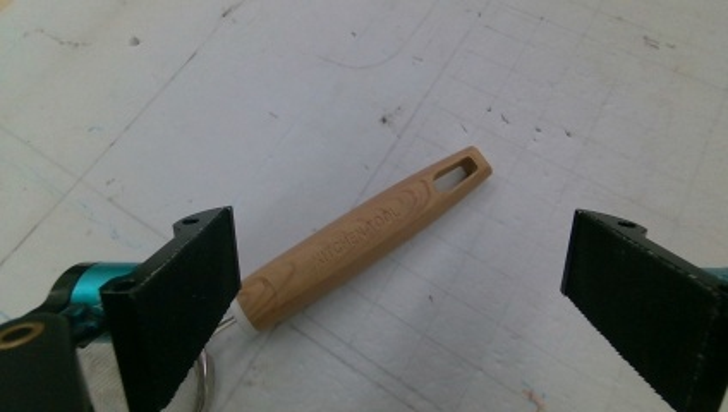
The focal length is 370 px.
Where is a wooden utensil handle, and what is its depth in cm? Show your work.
Location: (364, 239)
Endpoints: (244, 312), (484, 158)
Size in pixels = sqrt((484 - 244)**2 + (312 - 158)**2) = 285 px
Physical size ~ 11.9 cm
Depth = focal length * physical size / size in pixels = 370 * 11.9 / 285 = 15.4 cm
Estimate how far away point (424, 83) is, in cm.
19.4
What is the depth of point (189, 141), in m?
0.188
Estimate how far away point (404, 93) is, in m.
0.192
